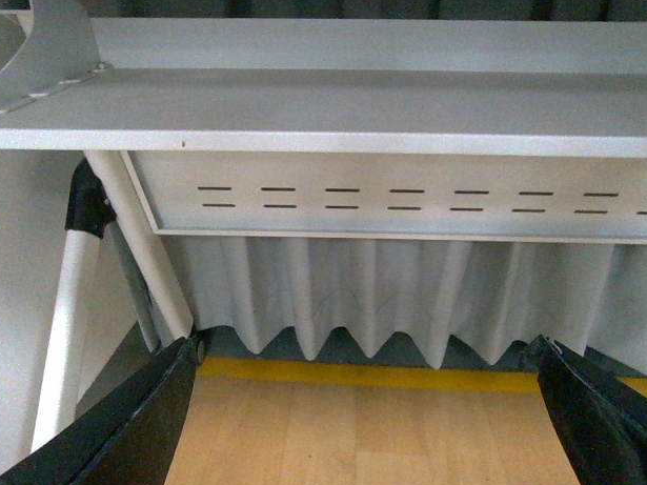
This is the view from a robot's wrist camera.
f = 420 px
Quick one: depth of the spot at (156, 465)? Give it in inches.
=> 3.2 in.
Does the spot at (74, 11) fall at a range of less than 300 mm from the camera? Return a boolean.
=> False
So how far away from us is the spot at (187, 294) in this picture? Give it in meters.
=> 0.772 m.
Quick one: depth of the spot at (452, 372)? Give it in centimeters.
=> 82.2 cm.
